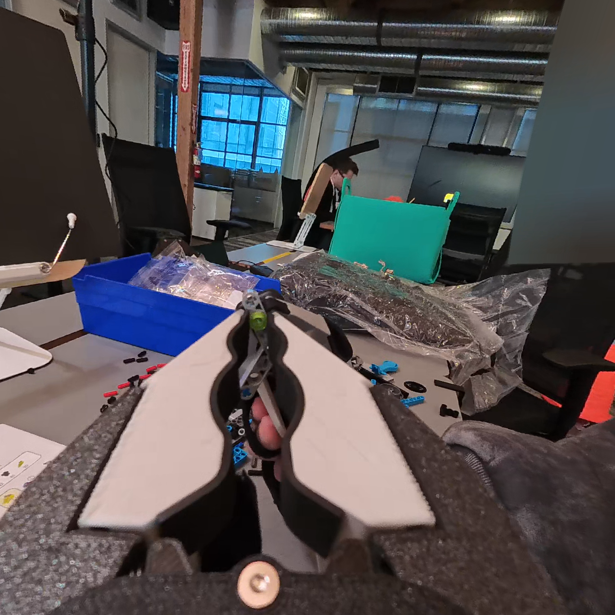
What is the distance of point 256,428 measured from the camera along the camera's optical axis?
0.671 ft

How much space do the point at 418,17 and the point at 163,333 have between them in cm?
572.7

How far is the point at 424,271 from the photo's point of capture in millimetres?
1406

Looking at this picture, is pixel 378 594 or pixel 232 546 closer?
pixel 378 594

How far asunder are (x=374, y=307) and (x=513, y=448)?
0.482 m

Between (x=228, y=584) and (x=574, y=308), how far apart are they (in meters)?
1.430

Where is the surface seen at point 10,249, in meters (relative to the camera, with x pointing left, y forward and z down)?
(0.334, 0.379, -0.064)

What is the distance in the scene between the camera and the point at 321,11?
201.87 inches

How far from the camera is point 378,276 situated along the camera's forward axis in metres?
0.949

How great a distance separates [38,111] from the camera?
435 millimetres

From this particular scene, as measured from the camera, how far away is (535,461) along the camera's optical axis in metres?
0.280

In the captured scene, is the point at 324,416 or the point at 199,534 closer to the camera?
the point at 199,534

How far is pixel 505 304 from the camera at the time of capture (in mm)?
946

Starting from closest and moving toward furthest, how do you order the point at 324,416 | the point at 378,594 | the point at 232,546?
the point at 378,594, the point at 324,416, the point at 232,546

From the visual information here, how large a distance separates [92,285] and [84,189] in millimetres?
132

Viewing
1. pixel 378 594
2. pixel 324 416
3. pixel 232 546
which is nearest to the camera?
pixel 378 594

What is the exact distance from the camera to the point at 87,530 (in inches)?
2.12

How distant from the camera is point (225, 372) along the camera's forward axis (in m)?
0.096

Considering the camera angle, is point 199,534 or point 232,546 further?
point 232,546

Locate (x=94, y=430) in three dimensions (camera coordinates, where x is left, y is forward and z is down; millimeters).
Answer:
(48, 73, 28)

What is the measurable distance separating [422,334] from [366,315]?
4.51 inches

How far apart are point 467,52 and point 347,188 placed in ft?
16.725

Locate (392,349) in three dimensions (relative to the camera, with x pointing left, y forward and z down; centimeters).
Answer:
(-16.3, 73.2, 8.9)
